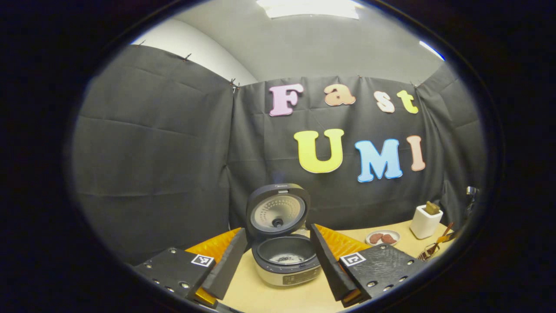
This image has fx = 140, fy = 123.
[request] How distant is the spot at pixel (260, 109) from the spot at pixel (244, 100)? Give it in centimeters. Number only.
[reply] 25.6
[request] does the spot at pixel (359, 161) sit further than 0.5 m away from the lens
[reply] yes
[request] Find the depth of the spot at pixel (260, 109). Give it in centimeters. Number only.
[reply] 112.4
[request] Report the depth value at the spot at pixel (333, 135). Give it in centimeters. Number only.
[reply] 88.5
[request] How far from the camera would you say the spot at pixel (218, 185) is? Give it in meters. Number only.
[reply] 0.982
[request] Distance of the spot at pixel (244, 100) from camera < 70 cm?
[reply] no
